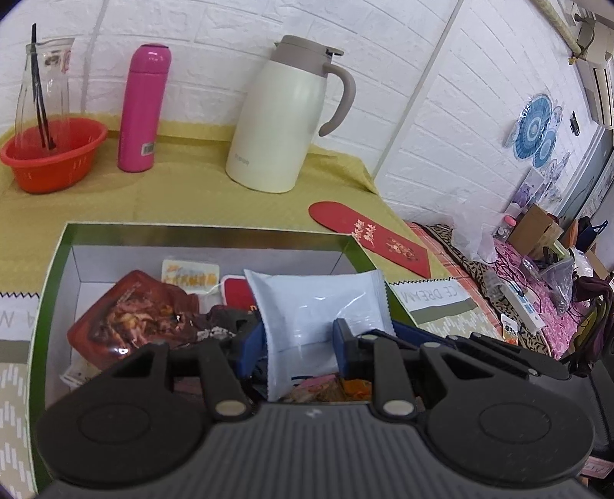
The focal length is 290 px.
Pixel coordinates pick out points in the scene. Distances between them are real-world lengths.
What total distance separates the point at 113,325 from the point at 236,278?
13.1 centimetres

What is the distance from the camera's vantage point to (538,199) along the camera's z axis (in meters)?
1.225

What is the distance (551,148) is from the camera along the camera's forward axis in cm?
96.7

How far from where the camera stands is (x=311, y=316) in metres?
0.154

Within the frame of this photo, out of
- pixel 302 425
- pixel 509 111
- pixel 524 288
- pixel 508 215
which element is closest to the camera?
pixel 302 425

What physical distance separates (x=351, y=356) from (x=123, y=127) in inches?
16.92

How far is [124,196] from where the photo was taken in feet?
1.026

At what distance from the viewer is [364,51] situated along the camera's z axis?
1.501ft

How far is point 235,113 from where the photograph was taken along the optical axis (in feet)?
1.502

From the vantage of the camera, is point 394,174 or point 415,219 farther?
point 415,219

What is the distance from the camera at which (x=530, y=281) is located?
906 mm

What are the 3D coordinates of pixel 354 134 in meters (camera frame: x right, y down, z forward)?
(0.084, -0.268, 0.591)

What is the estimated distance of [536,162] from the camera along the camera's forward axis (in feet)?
3.247

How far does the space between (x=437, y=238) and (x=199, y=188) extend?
2.183 feet

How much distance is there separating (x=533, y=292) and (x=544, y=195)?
798 millimetres

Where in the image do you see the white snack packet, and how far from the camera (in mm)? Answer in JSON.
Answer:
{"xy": [319, 304], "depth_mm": 158}

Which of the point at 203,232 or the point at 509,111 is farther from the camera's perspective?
the point at 509,111

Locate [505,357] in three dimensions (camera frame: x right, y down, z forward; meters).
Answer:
(0.128, 0.069, 0.154)
